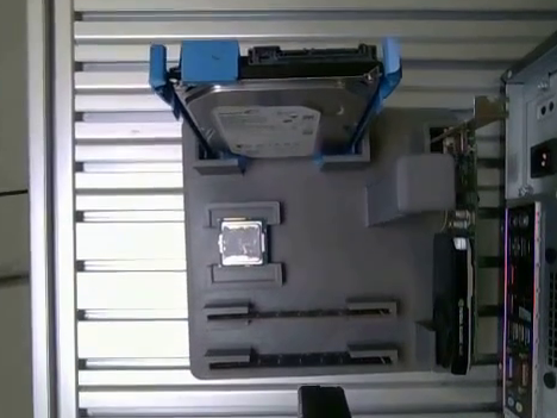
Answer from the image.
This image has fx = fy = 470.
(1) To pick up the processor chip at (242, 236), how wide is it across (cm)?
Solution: Approximately 3.6 cm.
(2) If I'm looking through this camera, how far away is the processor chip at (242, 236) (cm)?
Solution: Approximately 35.6 cm.
